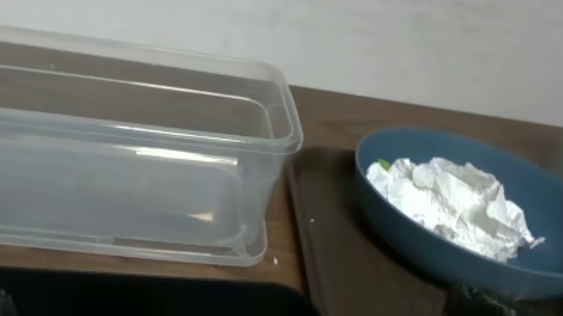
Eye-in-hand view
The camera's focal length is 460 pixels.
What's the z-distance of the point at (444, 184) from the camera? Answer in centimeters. It's about 39.0 cm away.
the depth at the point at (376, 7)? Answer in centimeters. The camera is 57.6 cm from the point at (376, 7).
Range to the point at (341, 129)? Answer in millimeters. Somewhere near 544 mm.
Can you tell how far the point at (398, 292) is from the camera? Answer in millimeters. That's 343 mm.
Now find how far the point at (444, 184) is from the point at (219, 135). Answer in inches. I'd say 8.2 in.
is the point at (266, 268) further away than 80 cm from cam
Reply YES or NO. NO.
